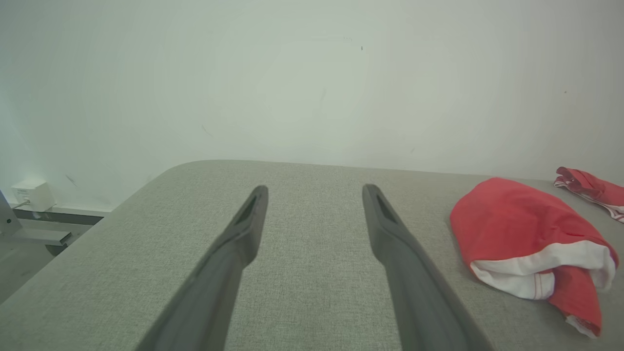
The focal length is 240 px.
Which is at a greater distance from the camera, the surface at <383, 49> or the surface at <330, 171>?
The surface at <383, 49>.
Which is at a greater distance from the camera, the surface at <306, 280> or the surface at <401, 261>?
The surface at <306, 280>.
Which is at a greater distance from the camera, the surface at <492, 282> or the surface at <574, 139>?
The surface at <574, 139>.
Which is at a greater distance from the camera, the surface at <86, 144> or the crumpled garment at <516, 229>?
The surface at <86, 144>.
